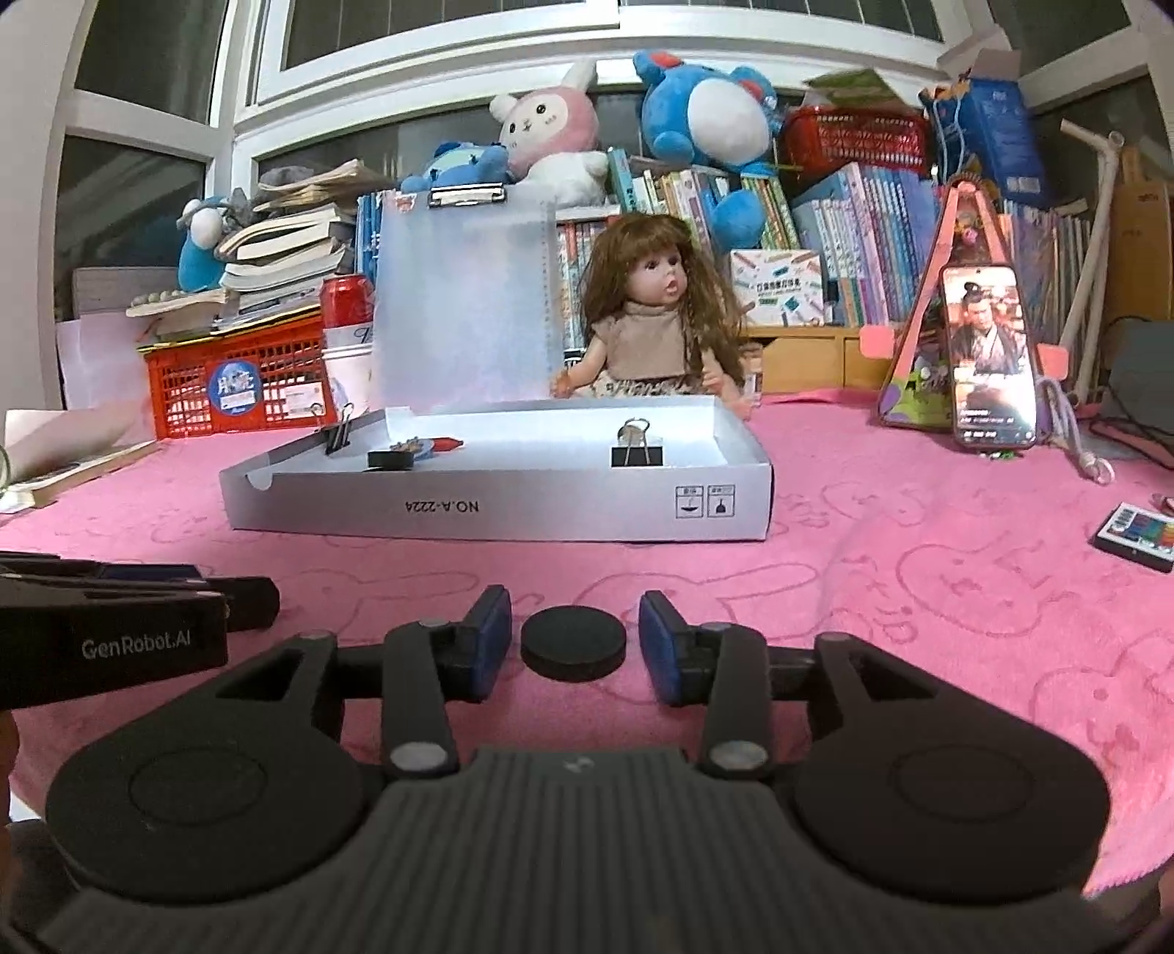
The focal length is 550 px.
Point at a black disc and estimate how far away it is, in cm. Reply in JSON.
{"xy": [573, 644], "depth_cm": 15.4}
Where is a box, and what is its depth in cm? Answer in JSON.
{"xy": [500, 507], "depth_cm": 25.3}
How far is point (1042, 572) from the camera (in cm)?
17.6
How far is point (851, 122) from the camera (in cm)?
59.4
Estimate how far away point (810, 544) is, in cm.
23.8
